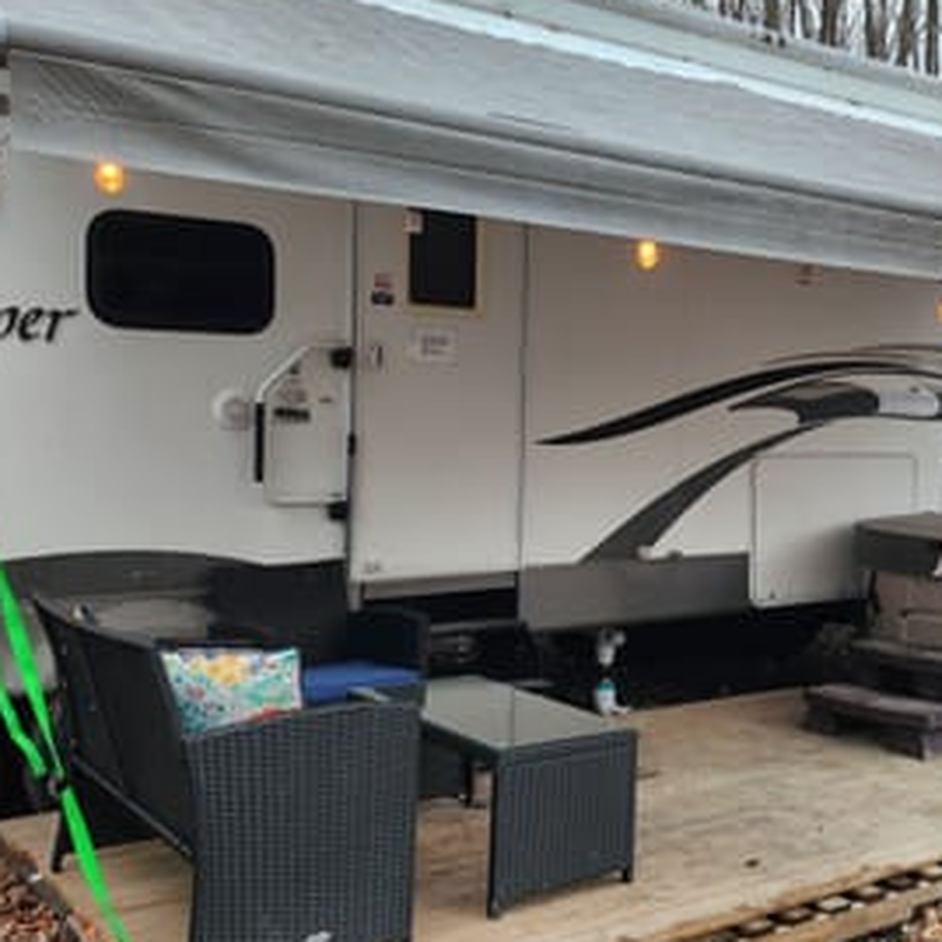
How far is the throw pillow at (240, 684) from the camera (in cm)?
353.1
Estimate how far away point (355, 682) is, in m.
4.32
